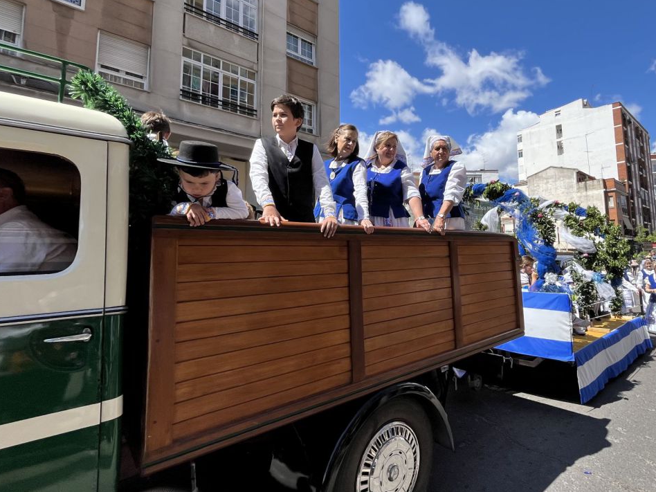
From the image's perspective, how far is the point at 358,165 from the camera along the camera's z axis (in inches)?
125

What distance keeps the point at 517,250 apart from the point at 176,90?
10647mm

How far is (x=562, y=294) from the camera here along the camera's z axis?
15.5ft

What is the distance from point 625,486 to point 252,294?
11.6ft

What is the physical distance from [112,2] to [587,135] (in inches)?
2030

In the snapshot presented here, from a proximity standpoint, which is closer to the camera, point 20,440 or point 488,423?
point 20,440

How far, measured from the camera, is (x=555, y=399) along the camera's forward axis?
504 centimetres

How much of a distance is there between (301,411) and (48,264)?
51.1 inches

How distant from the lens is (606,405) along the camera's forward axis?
4815mm

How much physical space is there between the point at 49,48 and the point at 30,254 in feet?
34.1

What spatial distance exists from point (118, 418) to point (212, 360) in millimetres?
383

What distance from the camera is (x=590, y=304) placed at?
6323 millimetres

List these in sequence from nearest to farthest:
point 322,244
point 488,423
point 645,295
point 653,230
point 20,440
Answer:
point 20,440
point 322,244
point 488,423
point 645,295
point 653,230

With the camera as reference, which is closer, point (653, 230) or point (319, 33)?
point (319, 33)

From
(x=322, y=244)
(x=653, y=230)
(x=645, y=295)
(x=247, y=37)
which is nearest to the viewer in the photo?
(x=322, y=244)

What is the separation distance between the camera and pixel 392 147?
3.44 m

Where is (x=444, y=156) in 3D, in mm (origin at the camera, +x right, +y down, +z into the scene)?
(1209, -921, 3831)

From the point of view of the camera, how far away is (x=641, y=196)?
47.8m

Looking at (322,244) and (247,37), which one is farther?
(247,37)

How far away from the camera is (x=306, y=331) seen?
6.91 feet

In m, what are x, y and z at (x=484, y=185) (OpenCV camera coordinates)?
(2.93, -1.14, 6.92)

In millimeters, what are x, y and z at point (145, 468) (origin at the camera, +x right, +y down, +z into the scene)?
(-688, 850, 1652)

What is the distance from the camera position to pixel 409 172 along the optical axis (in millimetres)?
3491
